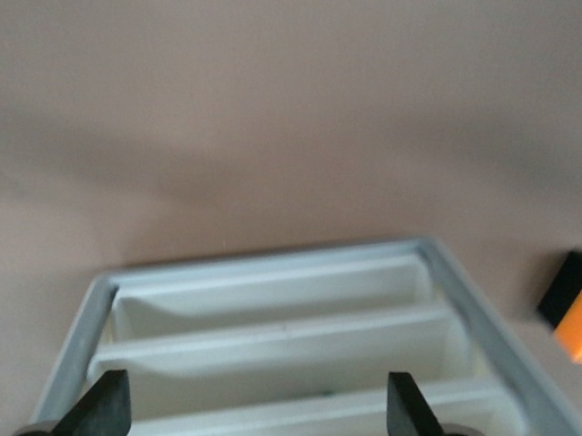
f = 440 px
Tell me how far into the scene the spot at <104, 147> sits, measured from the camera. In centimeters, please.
I'd estimate 31.7 centimeters.
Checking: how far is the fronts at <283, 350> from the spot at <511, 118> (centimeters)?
Approximately 24.0 centimeters.
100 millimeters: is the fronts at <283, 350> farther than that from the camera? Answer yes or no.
yes
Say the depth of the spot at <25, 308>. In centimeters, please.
Looks like 38.1 centimeters.
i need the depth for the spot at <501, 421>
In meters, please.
0.251 meters from the camera.
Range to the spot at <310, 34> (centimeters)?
Somewhere near 29.2 centimeters.
